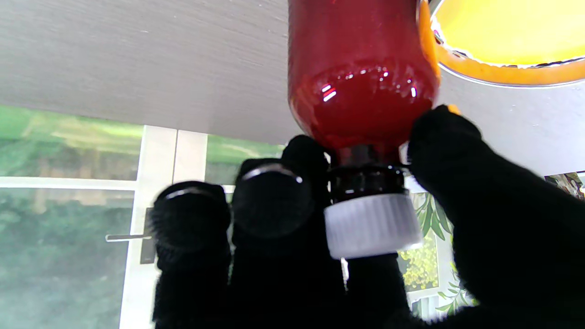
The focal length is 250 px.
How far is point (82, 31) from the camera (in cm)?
17.7
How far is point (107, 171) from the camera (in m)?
0.322
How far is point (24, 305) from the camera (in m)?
0.266
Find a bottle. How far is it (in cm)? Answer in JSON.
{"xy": [364, 76], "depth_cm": 7.7}
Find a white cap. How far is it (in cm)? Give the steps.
Position in the image: (372, 225)
Opposite edges: (368, 196), (377, 255)
Apparent size = √((377 - 368)² + (255 - 196)²) = 60 px
True size ≈ 1.7 cm
Depth = focal length × true size / apparent size = 250 × 1.7 / 60 = 7.1 cm
